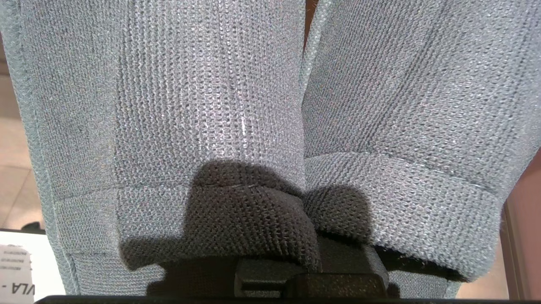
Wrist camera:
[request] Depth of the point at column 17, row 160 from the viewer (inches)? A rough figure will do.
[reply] ~26 in
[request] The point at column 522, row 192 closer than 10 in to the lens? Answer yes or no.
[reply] No
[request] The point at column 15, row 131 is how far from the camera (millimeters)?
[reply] ~695 mm
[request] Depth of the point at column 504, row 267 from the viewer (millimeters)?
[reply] ~648 mm
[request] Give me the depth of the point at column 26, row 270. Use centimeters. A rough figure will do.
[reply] ~37 cm
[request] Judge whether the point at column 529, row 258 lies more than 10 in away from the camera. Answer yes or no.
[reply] Yes
